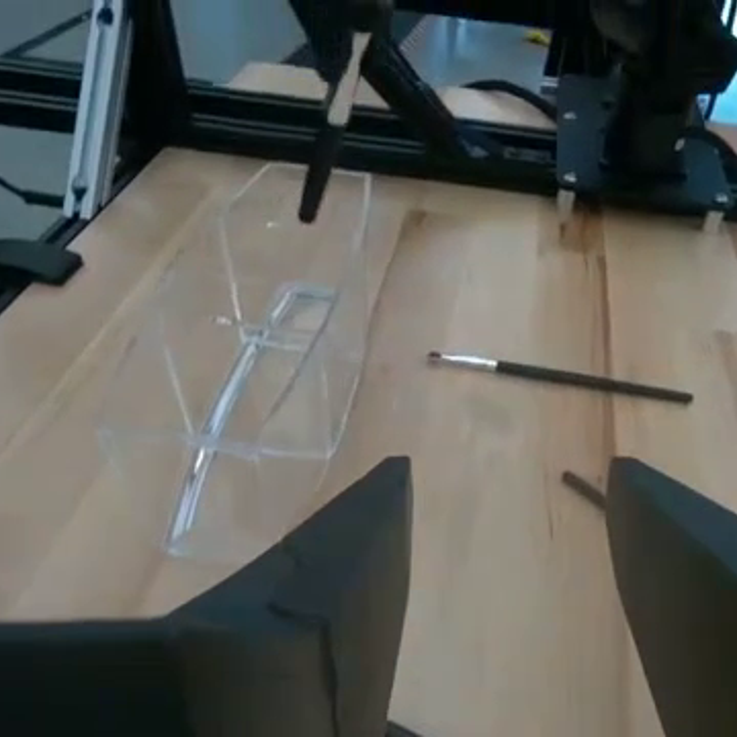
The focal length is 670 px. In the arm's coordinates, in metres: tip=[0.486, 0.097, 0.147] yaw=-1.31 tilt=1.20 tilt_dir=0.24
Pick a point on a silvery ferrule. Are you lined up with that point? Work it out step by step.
Silvery ferrule: at (469, 363)
Where the gripper would land if it went straight down: below the picture
Gap right in the picture ~ 0.009 m
Gap up in the picture ~ 0.201 m
Picture right, in the arm's axes = (cos(yaw), sin(yaw)) = (cos(-1.31), sin(-1.31)) = (0.258, -0.966)
Picture up, in the arm's axes = (-sin(yaw), cos(yaw)) = (0.966, 0.258)
Move = gap right * picture right + gap up * picture up = 0.009 * (0.258, -0.966) + 0.201 * (0.966, 0.258) = (0.196, 0.043) m
Target = tip + move = (0.486, 0.097) + (0.196, 0.043) = (0.682, 0.140) m
Length of the move = sqrt(0.196**2 + 0.043**2) = 0.201 m
Lined up (within 0.02 m)? 0.201 >= 0.02, so no
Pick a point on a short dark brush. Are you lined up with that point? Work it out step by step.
Short dark brush: at (584, 488)
Where the gripper would land if it went straight down: below the picture
Gap right in the picture ~ 0.062 m
Gap up in the picture ~ 0.123 m
Picture right, in the arm's axes = (cos(yaw), sin(yaw)) = (cos(-1.31), sin(-1.31)) = (0.258, -0.966)
Picture up, in the arm's axes = (-sin(yaw), cos(yaw)) = (0.966, 0.258)
Move = gap right * picture right + gap up * picture up = 0.062 * (0.258, -0.966) + 0.123 * (0.966, 0.258) = (0.135, -0.028) m
Target = tip + move = (0.486, 0.097) + (0.135, -0.028) = (0.621, 0.069) m
Length of the move = sqrt(0.135**2 + (-0.028)**2) = 0.138 m
Lined up (within 0.02 m)? 0.138 >= 0.02, so no
